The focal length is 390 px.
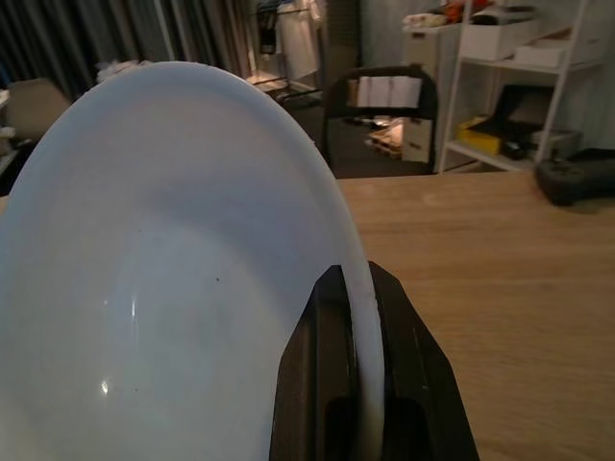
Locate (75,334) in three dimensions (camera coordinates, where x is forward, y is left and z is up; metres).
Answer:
(0.139, 0.084, -0.039)

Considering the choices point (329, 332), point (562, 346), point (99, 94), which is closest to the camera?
point (329, 332)

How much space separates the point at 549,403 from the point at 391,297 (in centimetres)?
25.3

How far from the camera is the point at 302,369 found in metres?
0.067

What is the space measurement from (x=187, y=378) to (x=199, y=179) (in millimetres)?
67

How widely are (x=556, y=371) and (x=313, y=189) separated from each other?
11.51 inches

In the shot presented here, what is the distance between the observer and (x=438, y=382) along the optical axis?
6.5 centimetres

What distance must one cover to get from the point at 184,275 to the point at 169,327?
1.9 cm

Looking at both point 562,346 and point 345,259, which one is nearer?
point 345,259

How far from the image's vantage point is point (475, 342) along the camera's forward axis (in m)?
0.313

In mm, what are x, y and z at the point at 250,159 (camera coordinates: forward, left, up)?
(113, 17, 19)

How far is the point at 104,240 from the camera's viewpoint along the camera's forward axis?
14.1 centimetres

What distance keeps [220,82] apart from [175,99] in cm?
2.4

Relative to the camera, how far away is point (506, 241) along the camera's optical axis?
42.5cm

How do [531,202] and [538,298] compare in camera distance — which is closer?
[538,298]

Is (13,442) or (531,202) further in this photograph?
(531,202)

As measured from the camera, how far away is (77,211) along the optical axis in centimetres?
13.7

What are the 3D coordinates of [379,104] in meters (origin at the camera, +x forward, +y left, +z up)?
(1.213, -0.213, 0.380)

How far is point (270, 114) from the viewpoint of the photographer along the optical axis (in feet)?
0.271

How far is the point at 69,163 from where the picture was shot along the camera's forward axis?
0.422 feet

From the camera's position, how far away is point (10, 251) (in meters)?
0.131

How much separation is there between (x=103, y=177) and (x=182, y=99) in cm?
4.7

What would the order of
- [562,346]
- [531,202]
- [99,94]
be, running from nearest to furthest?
[99,94] < [562,346] < [531,202]
